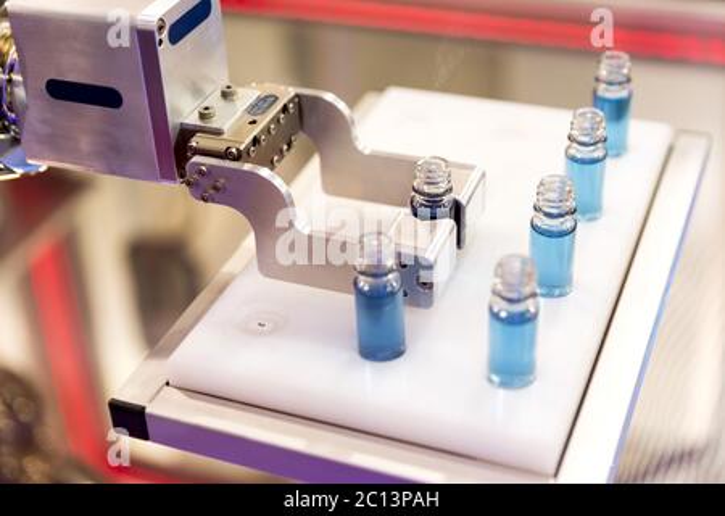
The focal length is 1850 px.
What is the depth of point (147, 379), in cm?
82.5
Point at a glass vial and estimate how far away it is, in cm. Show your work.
Pixel: (513, 323)
Edges: (511, 387), (516, 255)
Size in pixels = sqrt((516 - 511)^2 + (387 - 255)^2) = 132 px
Real size: about 5.5 cm
Depth = focal length * real size / size in pixels = 1850 * 5.5 / 132 = 77.1 cm
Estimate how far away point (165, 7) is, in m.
0.801
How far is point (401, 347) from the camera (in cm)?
79.9
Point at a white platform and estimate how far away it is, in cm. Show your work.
Pixel: (456, 321)
Edges: (186, 389), (669, 142)
Size in pixels = sqrt((669 - 186)^2 + (389 - 142)^2) = 542 px
Real size: about 23.9 cm
Depth = focal length * real size / size in pixels = 1850 * 23.9 / 542 = 81.6 cm
